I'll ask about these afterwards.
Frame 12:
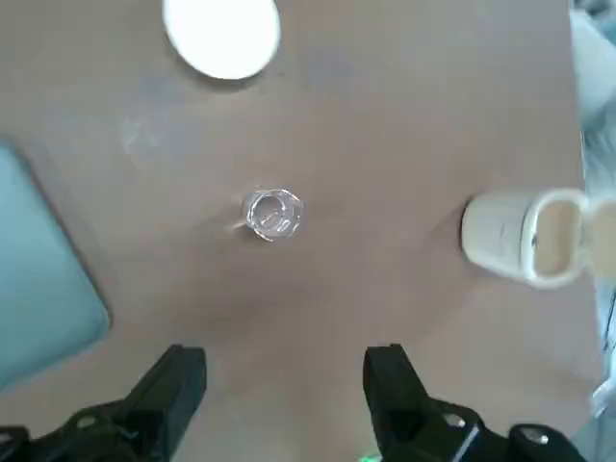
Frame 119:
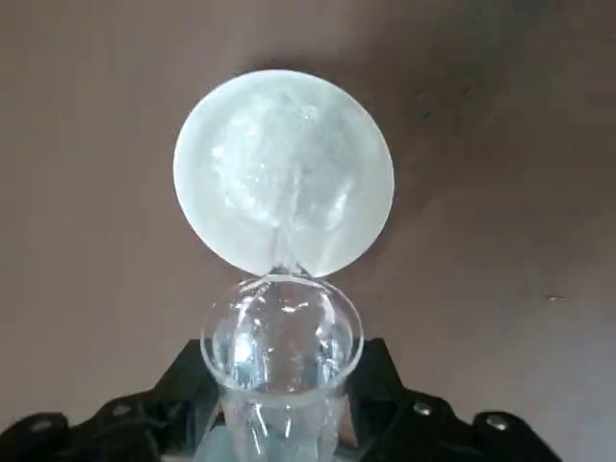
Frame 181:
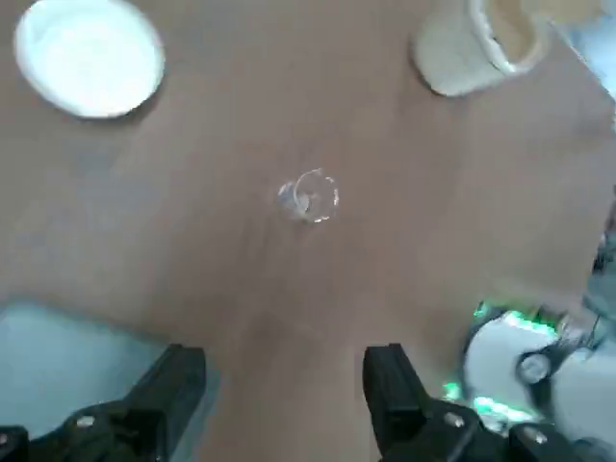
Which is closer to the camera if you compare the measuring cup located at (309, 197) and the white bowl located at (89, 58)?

the white bowl

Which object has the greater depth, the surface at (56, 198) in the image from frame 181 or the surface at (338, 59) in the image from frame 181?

the surface at (338, 59) in the image from frame 181

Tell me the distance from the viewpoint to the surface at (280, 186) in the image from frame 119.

22.1 centimetres

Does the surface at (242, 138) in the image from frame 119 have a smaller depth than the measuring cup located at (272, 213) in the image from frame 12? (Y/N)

Y

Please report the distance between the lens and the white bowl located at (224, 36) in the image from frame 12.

42.0 centimetres

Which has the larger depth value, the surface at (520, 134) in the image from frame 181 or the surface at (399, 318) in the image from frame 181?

the surface at (520, 134) in the image from frame 181

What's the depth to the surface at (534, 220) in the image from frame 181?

72.6 centimetres

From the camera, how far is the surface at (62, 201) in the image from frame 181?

38.8 centimetres

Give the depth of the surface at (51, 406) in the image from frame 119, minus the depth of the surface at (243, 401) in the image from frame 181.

-8.0 centimetres

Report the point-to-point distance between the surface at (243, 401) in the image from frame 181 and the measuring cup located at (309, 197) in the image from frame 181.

28.1 centimetres

